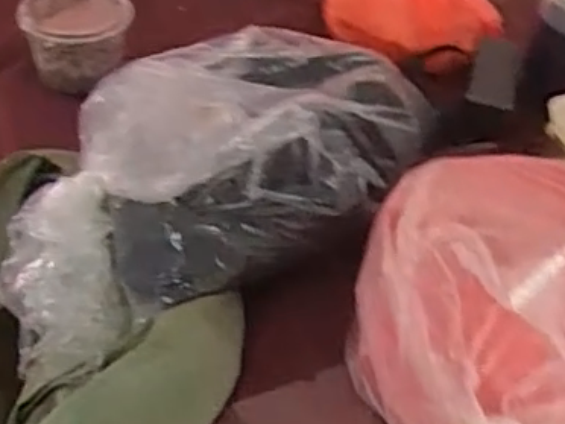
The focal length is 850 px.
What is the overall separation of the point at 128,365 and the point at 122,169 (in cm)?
15.9

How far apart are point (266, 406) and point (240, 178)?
181 mm

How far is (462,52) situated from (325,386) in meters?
0.439

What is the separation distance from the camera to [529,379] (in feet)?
1.746

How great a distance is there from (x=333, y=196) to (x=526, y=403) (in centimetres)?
23.8

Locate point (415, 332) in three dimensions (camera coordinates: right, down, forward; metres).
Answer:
(0.084, 0.076, 0.541)

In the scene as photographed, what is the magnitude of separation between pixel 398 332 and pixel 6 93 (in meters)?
0.536

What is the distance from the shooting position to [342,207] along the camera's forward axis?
69.3 cm

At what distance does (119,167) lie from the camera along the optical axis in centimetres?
67.2

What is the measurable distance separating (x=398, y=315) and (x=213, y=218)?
18.7cm

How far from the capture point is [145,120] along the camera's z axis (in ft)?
2.137

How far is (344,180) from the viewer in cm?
69.0

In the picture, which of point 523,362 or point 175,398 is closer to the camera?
point 523,362

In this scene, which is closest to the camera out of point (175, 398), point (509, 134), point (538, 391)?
point (538, 391)

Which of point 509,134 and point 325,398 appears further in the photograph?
point 509,134

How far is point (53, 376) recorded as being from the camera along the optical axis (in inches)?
24.94

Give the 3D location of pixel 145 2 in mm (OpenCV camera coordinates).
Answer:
(-173, -263, 1072)

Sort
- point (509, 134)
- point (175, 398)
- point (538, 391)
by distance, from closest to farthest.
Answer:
point (538, 391)
point (175, 398)
point (509, 134)

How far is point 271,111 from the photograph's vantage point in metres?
0.652

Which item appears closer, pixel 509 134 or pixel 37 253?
pixel 37 253

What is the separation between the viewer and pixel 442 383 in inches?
20.39

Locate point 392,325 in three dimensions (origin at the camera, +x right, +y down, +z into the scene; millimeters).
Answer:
(73, 76, 566)

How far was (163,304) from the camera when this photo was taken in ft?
2.189
